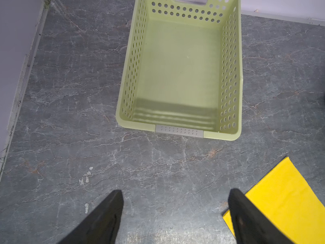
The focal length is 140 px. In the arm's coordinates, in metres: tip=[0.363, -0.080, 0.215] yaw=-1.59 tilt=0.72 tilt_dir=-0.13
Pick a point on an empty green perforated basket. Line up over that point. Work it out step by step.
Empty green perforated basket: pixel (232, 84)
Where the gripper would land: (162, 171)
Error right in the picture ≈ 0.134 m
Error up in the picture ≈ 0.157 m
Picture right, in the arm's axes = (cos(yaw), sin(yaw)) = (cos(-1.59), sin(-1.59)) = (-0.019, -1.000)
Picture up, in the arm's axes = (-sin(yaw), cos(yaw)) = (1.000, -0.019)
Move = error right · picture right + error up · picture up = 0.134 · (-0.019, -1.000) + 0.157 · (1.000, -0.019) = (0.154, -0.137) m
Goal = tip + move = (0.363, -0.080) + (0.154, -0.137) = (0.517, -0.217) m
Length of the move = √(0.154² + (-0.137)²) = 0.206 m
Lined up to begin with (within 0.02 m)? 0.206 ≥ 0.02, so no
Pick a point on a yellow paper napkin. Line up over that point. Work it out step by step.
Yellow paper napkin: pixel (288, 201)
Where the gripper would land: (162, 171)
Error right in the picture ≈ 0.274 m
Error up in the picture ≈ -0.062 m
Picture right, in the arm's axes = (cos(yaw), sin(yaw)) = (cos(-1.59), sin(-1.59)) = (-0.019, -1.000)
Picture up, in the arm's axes = (-sin(yaw), cos(yaw)) = (1.000, -0.019)
Move = error right · picture right + error up · picture up = 0.274 · (-0.019, -1.000) + (-0.062) · (1.000, -0.019) = (-0.067, -0.273) m
Goal = tip + move = (0.363, -0.080) + (-0.067, -0.273) = (0.296, -0.353) m
Length of the move = √((-0.067)² + (-0.273)²) = 0.281 m
Lined up to begin with (within 0.02 m)? 0.281 ≥ 0.02, so no
